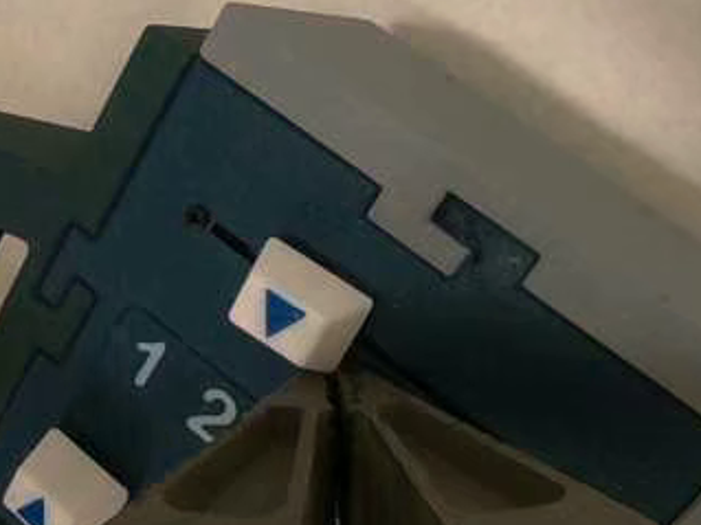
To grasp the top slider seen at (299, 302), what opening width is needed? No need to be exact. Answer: 2 cm
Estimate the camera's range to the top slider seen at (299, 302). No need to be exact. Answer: 14 cm
